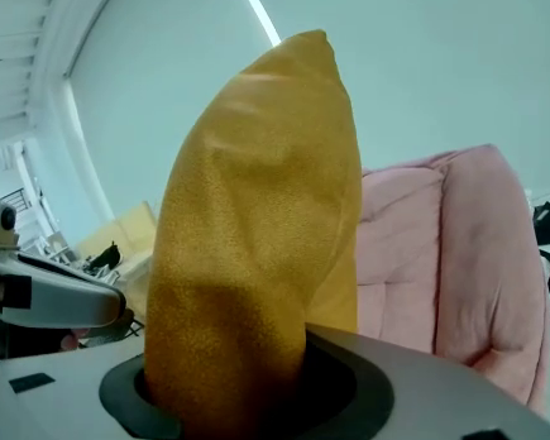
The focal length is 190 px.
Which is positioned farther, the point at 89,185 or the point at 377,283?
the point at 89,185

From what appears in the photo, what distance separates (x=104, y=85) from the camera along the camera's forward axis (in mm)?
840

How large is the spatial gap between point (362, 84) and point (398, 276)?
61.7cm

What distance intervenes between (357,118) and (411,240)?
19.33 inches

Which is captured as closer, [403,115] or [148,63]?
[403,115]

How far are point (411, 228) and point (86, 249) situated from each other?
7.773ft

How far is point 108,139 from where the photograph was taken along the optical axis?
1015 mm

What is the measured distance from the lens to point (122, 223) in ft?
3.37

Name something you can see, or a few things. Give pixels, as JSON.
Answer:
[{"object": "orange fabric", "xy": [256, 232]}, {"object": "chair", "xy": [457, 258]}]

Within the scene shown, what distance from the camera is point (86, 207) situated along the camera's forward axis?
1155mm

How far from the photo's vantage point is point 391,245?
34.6 centimetres

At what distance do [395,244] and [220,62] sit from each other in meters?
0.92

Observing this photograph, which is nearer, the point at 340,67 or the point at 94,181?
the point at 340,67

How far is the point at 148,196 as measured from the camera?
110.9cm

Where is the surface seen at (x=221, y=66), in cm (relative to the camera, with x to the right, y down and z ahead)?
(-21.0, -66.4, 67.8)

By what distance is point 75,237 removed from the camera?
138.6cm

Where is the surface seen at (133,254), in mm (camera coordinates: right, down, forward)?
(-845, 206, 955)

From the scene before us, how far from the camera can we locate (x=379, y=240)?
1.168ft
